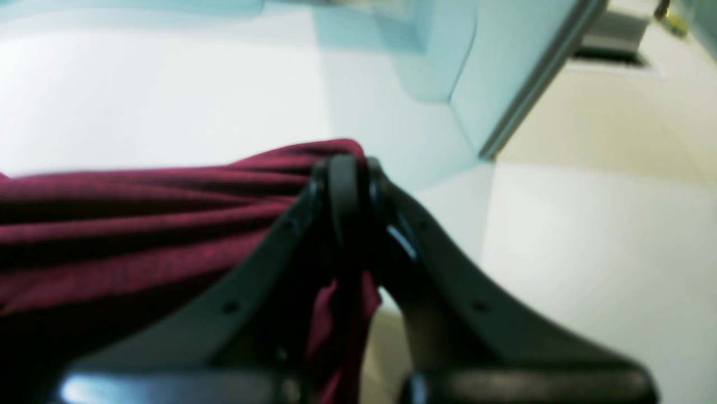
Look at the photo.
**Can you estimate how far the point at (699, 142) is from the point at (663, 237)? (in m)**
Somewhere around 0.247 meters.

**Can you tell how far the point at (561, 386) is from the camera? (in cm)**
Roughly 3.7 centimeters.

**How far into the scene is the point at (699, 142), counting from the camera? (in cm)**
About 45.0 centimeters from the camera.

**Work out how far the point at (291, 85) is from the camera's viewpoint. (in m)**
The depth is 0.381 meters.

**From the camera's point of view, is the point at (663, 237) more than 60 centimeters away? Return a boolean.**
false

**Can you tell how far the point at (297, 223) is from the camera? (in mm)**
Around 86 millimeters.

